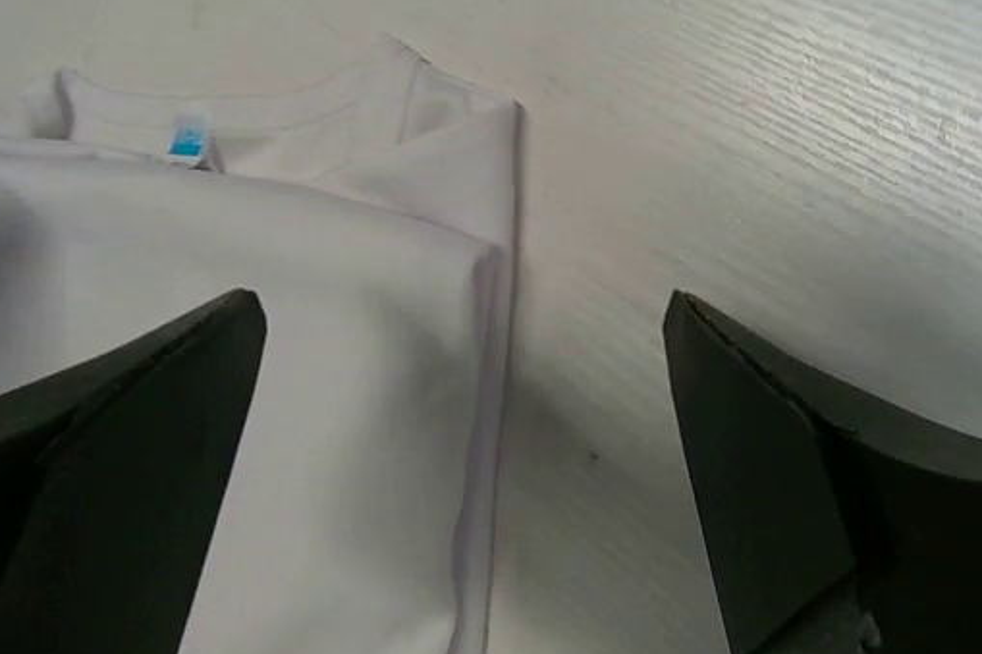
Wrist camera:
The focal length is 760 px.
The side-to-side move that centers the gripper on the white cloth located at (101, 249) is 15 centimeters left.
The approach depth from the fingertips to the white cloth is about 10 centimeters.
